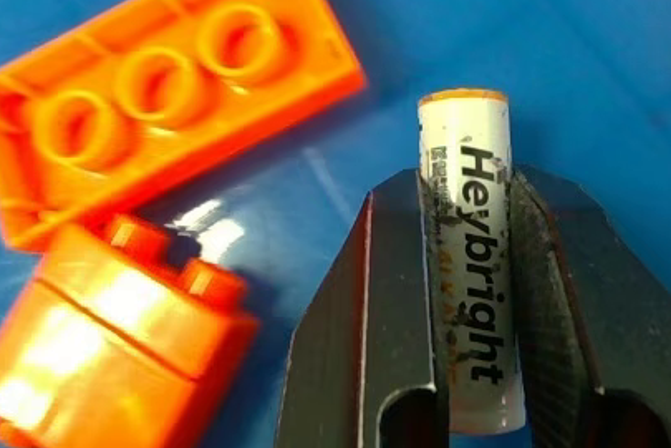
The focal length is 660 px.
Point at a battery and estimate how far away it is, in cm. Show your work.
Location: (468, 233)
Opposite edges: (461, 90), (480, 433)
Size in the image = sqrt((480 - 461)**2 + (433 - 90)**2) = 344 px
Physical size ~ 4.9 cm
Distance = focal length * physical size / size in the image = 660 * 4.9 / 344 = 9.4 cm
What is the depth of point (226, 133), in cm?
10.9
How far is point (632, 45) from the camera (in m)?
0.118
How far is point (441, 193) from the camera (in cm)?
9.4
